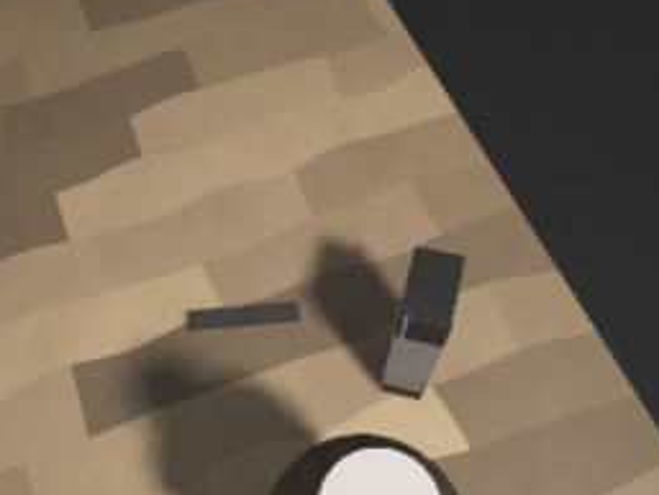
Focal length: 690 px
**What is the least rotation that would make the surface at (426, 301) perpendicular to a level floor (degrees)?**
90°.

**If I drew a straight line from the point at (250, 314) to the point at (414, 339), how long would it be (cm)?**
11.7 centimetres.

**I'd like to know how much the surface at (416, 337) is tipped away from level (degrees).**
90°.

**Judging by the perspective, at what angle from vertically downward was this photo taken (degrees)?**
30°.

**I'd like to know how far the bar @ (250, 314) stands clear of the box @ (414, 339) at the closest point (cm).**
5.1 centimetres.

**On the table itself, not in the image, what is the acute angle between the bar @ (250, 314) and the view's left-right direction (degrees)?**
6°.

